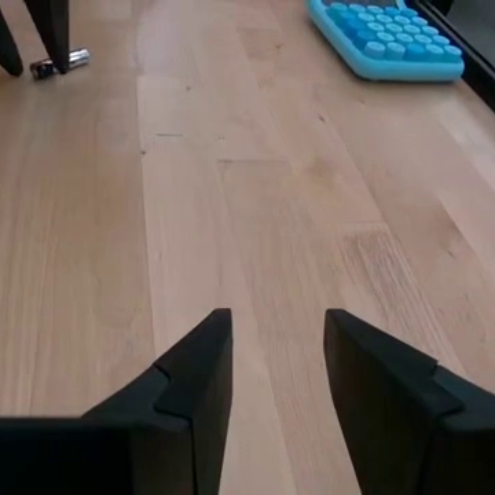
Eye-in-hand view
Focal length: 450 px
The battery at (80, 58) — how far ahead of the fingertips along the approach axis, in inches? 10.0 in.
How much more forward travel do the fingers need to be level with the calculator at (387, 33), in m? 0.327 m.
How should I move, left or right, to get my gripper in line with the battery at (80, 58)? Left.
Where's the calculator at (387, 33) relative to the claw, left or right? Right.
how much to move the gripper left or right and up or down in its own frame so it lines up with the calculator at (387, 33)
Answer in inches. Right: 4.6 in, up: 3.8 in.
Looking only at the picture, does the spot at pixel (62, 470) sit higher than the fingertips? No.
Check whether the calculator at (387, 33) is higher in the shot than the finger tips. Yes.
